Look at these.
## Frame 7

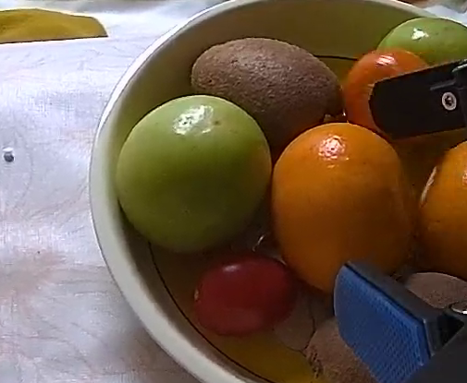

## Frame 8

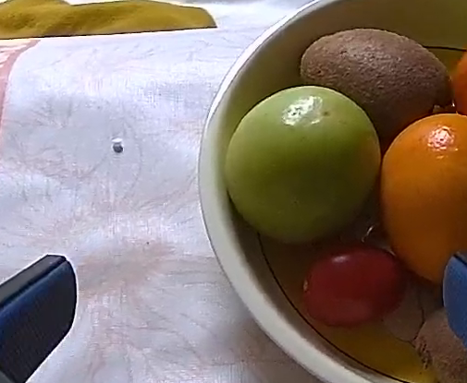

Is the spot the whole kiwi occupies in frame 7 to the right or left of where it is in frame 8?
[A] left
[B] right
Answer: [A]
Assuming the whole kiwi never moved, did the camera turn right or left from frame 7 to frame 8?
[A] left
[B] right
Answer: [A]
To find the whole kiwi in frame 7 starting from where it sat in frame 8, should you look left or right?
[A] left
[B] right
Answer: [A]
